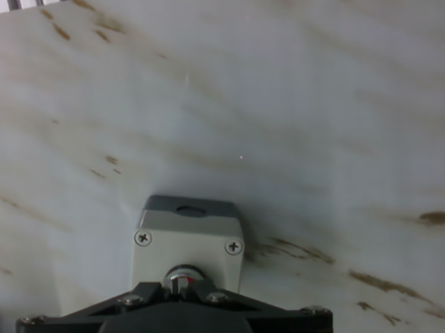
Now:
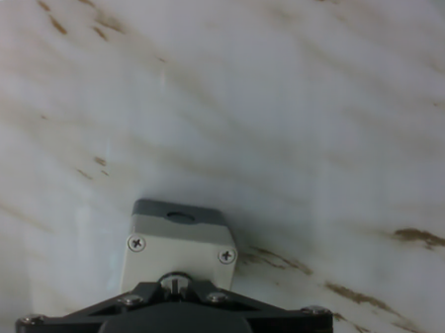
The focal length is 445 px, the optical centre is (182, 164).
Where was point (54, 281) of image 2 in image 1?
[76, 278]
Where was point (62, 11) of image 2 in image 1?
[64, 17]
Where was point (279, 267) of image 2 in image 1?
[298, 257]
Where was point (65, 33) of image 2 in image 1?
[69, 38]
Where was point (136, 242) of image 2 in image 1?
[143, 237]
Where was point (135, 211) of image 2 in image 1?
[146, 207]
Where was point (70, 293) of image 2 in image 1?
[92, 290]
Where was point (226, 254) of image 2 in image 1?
[233, 245]
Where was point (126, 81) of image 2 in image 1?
[130, 80]
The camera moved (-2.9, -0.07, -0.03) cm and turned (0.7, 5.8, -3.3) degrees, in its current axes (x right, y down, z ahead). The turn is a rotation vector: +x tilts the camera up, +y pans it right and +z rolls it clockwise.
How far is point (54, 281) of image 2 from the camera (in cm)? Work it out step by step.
In image 1: (76, 278)
Lens distortion: small
Corrected for the turn = (76, 278) rotated by (-0.7, -5.8, 3.3) degrees = (20, 280)
Disparity in x = 20 - 54 = -34 px
Pixels from centre = 20 - 182 = -162 px
Depth = (focal length * move right - pixels from centre * move ahead) / disparity = (445 * (-2.9) - (-162) * (-0.03)) / (-34) = (-1290.5 - 4.86) / (-34) = -1295.36 / (-34) = 38.1 cm
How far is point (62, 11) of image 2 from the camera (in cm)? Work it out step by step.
In image 1: (64, 17)
Lens distortion: small
Corrected for the turn = (64, 17) rotated by (-0.7, -5.8, 3.3) degrees = (24, 10)
Disparity in x = 24 - 62 = -38 px
Pixels from centre = 24 - 182 = -158 px
Depth = (focal length * move right - pixels from centre * move ahead) / disparity = (445 * (-2.9) - (-158) * (-0.03)) / (-38) = (-1290.5 - 4.74) / (-38) = -1295.24 / (-38) = 34.1 cm
